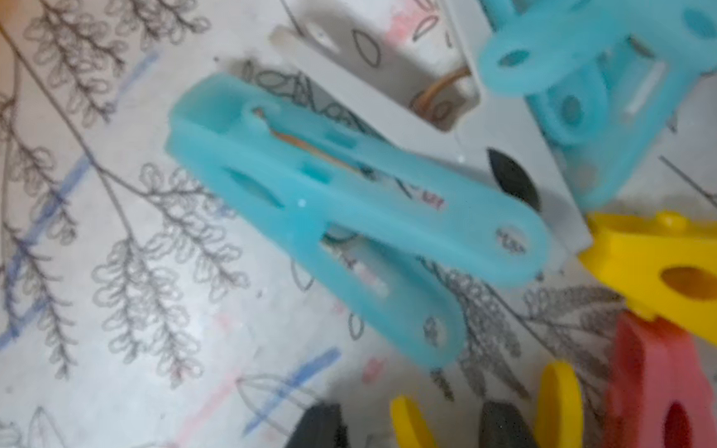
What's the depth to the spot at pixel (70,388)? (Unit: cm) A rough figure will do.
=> 11
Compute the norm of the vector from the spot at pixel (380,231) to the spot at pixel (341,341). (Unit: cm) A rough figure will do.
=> 3
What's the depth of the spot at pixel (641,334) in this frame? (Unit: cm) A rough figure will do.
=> 9
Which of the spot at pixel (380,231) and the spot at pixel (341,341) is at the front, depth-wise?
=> spot at pixel (380,231)
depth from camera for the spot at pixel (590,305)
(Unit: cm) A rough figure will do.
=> 10
